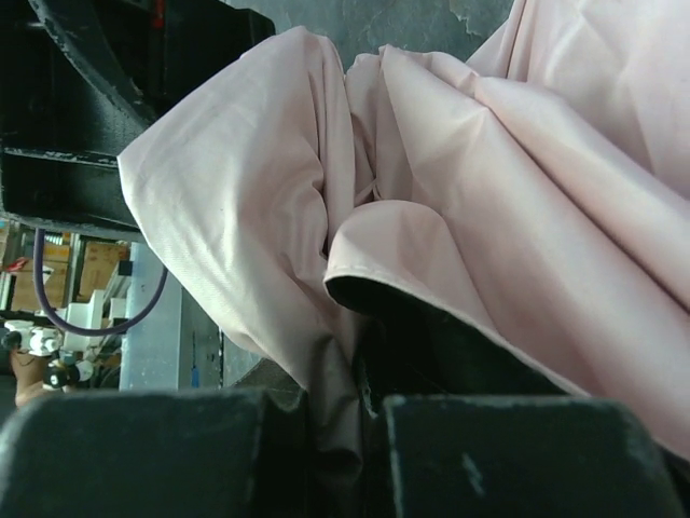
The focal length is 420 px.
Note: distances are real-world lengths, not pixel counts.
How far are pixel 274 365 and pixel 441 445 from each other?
0.204 ft

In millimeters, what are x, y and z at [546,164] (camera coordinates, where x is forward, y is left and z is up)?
(98, -47, 22)

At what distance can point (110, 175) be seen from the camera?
13.6cm

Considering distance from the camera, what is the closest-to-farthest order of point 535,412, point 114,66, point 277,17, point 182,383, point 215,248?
1. point 535,412
2. point 215,248
3. point 114,66
4. point 277,17
5. point 182,383

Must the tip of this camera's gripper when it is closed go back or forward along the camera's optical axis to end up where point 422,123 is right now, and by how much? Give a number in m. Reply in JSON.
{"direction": "back", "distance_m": 0.038}

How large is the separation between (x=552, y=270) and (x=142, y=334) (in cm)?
62.5

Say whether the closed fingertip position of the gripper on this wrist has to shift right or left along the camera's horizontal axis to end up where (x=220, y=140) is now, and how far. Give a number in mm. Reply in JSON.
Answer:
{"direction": "left", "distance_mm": 23}

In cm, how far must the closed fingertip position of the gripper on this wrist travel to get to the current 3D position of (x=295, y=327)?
6.9

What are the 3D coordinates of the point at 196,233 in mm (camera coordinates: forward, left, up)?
(79, 27, 5)

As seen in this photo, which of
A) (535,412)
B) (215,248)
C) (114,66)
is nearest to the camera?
(535,412)

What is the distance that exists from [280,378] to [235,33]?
18.0 cm

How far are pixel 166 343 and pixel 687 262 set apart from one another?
0.470m

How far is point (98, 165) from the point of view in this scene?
135mm

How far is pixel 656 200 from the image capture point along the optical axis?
82mm

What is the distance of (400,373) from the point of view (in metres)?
0.084

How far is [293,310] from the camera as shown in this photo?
80 mm

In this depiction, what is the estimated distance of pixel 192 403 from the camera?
34 mm

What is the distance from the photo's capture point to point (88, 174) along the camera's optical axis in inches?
5.49

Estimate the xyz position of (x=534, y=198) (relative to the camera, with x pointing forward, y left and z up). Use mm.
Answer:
(91, -41, 14)

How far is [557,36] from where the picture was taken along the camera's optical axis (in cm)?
11.2

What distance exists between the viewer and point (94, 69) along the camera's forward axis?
0.122 m

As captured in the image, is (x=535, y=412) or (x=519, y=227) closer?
(x=535, y=412)

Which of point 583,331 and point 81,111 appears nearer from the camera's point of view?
point 583,331

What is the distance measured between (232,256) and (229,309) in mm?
10

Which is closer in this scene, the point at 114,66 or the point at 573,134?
the point at 573,134

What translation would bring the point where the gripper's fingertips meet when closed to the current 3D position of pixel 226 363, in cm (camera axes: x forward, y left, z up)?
(15.9, 8.3, -5.7)
